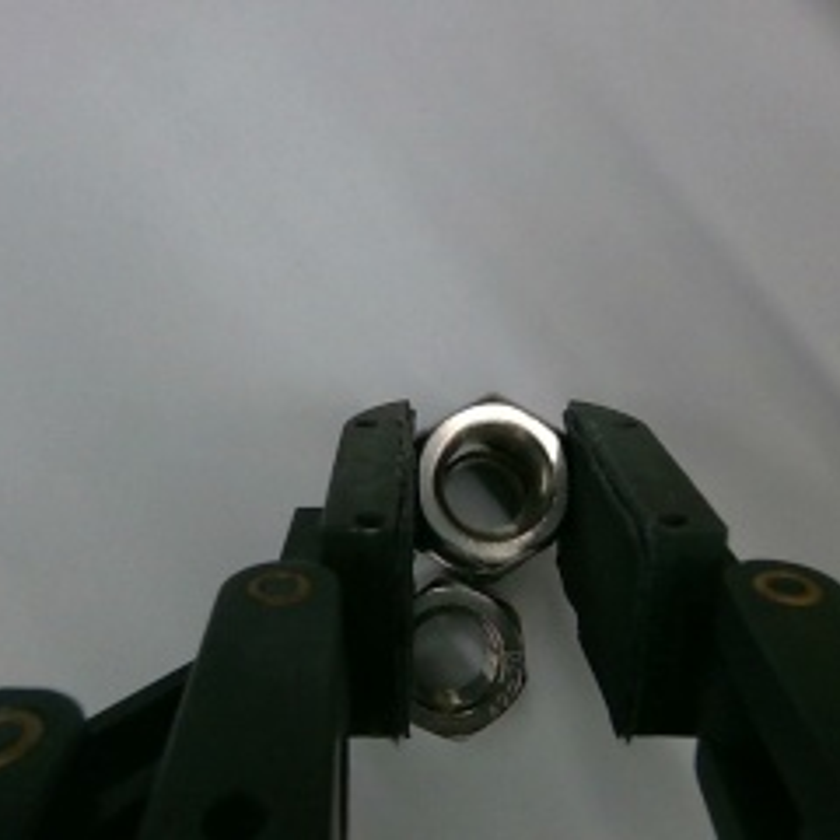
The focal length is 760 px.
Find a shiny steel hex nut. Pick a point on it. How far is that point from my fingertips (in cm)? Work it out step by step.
Where the fingertips would meet: pixel (485, 464), depth ≈ 11.2 cm
Shiny steel hex nut: pixel (491, 439), depth ≈ 9.9 cm
Forward = object depth - fingertip depth = 9.9 - 11.2 = -1.3 cm
Right of the fingertips ≈ 0.0 cm
Down from the fingertips ≈ -0.4 cm
Distance = sqrt(forward^2 + right^2 + down^2) = sqrt((-1.3)^2 + 0.0^2 + (-0.4)^2) = 1.4 cm
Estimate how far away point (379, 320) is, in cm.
12.5
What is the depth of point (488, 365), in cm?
12.5
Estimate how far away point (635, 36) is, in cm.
13.3
